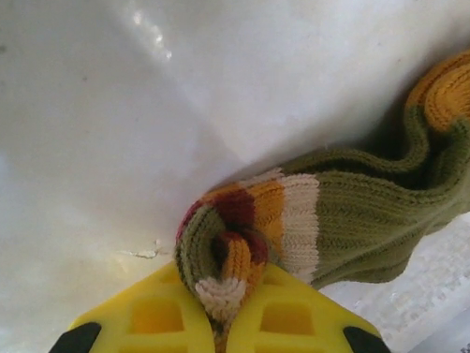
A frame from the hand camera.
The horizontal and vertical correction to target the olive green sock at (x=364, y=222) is 4 cm right and 2 cm up.
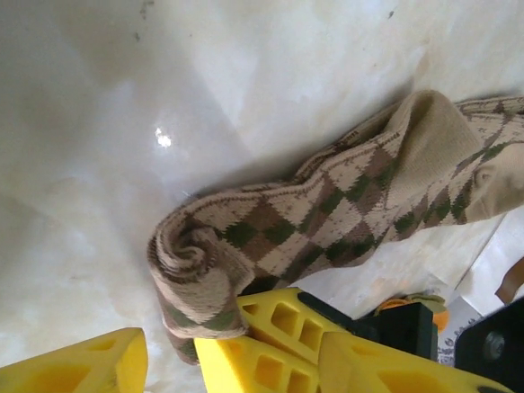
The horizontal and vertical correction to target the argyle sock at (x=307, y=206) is 3 cm right and 2 cm up.
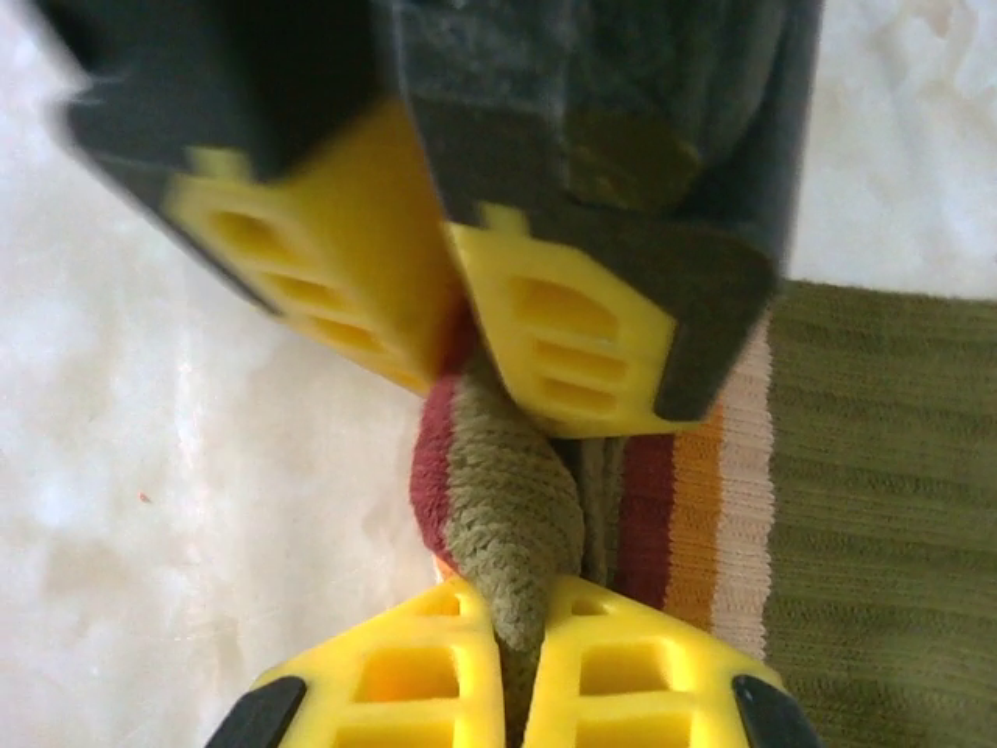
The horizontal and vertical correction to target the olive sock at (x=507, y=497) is 0 cm right and 2 cm up.
